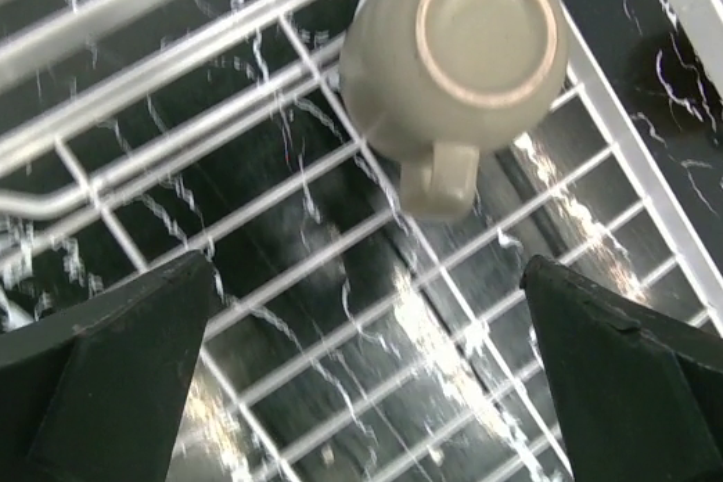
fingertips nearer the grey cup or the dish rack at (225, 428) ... the grey cup
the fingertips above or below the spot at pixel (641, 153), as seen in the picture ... below
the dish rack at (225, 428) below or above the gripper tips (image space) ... below
